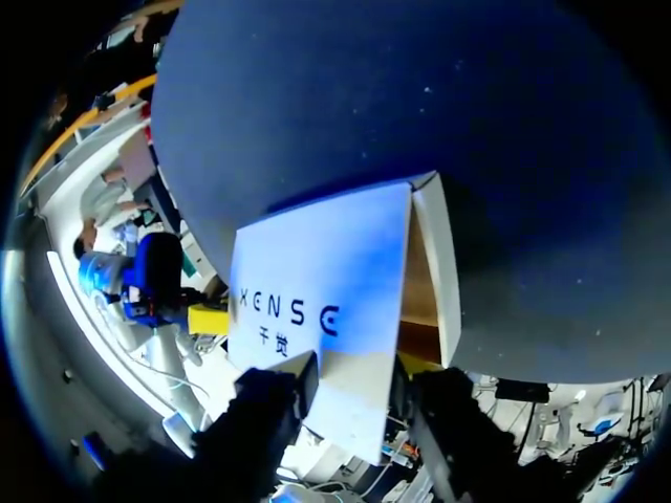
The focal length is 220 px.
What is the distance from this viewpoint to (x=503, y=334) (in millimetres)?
147

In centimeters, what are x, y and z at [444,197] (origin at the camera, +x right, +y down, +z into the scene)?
(5.4, -4.1, 11.4)

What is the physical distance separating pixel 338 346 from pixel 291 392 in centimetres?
3.5

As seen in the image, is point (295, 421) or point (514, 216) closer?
point (295, 421)

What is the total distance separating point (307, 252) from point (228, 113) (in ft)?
0.652

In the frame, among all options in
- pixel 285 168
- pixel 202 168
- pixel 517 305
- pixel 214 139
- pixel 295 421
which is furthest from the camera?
pixel 202 168

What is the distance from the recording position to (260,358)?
0.147 meters

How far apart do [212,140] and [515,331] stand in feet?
1.294

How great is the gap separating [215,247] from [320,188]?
43.4cm

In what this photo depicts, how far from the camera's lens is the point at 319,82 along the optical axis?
0.345 feet

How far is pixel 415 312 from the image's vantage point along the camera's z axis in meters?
0.197

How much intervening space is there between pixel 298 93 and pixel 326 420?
0.215 metres

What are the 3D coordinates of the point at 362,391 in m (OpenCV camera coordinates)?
(0.005, 0.057, 0.091)

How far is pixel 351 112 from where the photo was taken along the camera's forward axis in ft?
0.367

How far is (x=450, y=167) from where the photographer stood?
10.3cm

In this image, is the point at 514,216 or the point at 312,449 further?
the point at 312,449

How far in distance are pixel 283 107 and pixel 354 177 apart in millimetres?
85

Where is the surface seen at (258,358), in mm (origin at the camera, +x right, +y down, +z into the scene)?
(-71, 70, 149)

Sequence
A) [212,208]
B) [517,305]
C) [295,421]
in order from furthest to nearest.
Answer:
[212,208], [517,305], [295,421]

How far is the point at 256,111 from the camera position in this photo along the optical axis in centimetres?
14.7

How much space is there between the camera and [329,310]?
105mm

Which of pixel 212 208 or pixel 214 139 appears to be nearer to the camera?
pixel 214 139

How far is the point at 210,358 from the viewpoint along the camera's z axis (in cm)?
261.0
